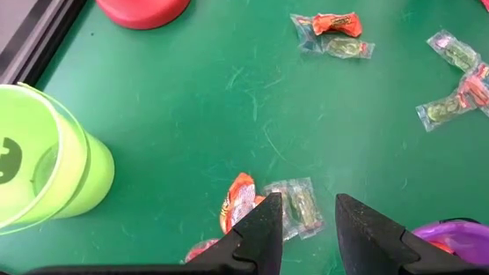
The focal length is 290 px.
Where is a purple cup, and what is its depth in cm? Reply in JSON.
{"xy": [484, 246], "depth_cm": 24.6}
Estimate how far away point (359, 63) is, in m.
0.417
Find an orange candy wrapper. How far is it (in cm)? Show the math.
Pixel: (345, 24)
Edge pixels: (312, 24), (361, 24)
Apparent span = 361 − 312 = 49 px
Physical span ≈ 7.5 cm
Distance = focal length × physical span / apparent span = 290 × 7.5 / 49 = 44.4 cm
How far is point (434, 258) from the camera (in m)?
0.060
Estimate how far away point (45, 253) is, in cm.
36.1
